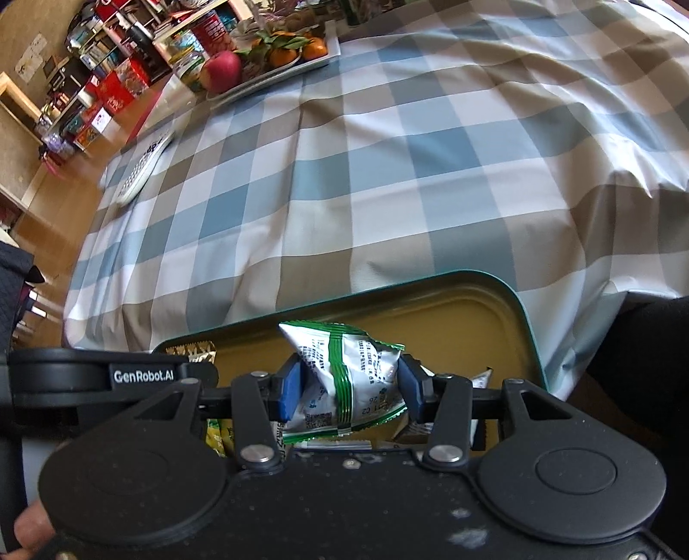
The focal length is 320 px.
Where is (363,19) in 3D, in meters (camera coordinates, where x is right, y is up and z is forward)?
(0.019, 0.485, 0.445)

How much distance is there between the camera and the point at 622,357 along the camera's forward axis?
17.8 centimetres

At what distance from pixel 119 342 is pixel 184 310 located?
143 millimetres

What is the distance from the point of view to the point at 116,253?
411mm

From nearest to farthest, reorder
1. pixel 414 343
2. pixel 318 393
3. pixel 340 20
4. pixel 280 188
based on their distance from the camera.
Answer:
pixel 318 393, pixel 414 343, pixel 280 188, pixel 340 20

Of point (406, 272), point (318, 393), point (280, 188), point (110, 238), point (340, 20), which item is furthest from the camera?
point (340, 20)

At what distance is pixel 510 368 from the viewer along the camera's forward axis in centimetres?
18.6

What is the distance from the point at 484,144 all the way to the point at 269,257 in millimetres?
236

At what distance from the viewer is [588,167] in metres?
0.218

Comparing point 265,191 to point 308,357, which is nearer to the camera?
point 308,357

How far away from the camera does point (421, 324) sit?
0.718ft

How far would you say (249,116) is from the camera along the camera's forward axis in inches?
17.33

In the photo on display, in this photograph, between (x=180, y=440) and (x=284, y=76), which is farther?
(x=284, y=76)

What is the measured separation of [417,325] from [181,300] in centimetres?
25.0

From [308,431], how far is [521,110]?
36.3cm

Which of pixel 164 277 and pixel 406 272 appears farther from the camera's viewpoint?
pixel 164 277

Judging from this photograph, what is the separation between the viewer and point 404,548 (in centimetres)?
3.5

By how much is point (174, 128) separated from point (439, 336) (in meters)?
0.602

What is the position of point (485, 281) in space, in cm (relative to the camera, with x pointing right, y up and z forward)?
(8.3, 0.1, 19.1)

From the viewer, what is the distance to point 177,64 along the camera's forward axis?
480 millimetres

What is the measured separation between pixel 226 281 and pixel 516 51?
47.4cm

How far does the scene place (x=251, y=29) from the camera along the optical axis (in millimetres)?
634

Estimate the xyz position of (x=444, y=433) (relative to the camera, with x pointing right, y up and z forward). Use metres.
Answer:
(0.020, -0.033, 0.063)
